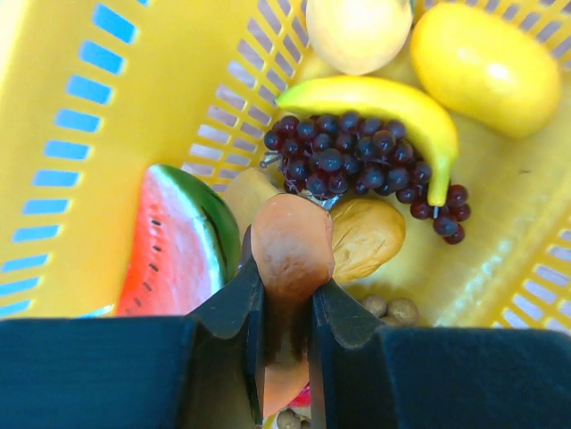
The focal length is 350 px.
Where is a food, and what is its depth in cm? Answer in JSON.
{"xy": [369, 231], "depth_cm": 27.2}
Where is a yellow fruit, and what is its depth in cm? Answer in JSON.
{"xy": [480, 66], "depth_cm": 23.7}
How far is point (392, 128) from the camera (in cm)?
26.7
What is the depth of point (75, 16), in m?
0.14
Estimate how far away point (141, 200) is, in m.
0.23
